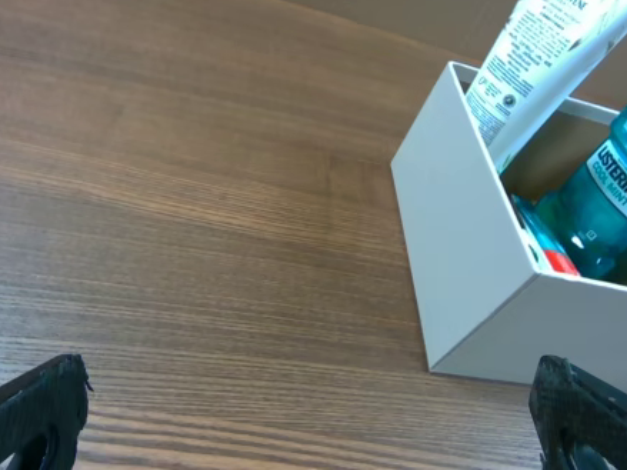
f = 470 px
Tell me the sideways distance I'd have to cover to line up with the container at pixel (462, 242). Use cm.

right: 8.4

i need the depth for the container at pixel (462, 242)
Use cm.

25.8

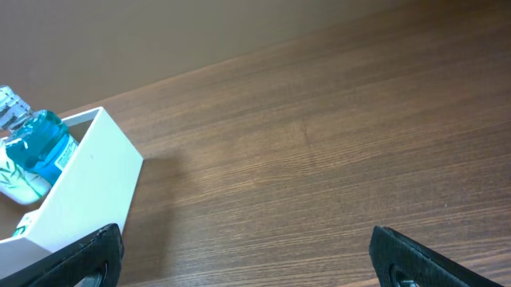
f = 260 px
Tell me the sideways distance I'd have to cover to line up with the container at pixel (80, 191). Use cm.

left: 17.5

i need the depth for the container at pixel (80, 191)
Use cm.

25.8

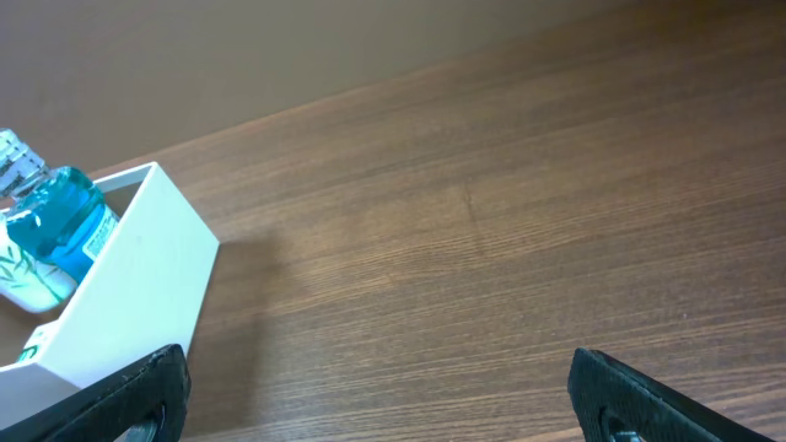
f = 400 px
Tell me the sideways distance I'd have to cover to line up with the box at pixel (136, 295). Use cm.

left: 17.3

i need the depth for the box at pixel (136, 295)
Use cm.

27.0

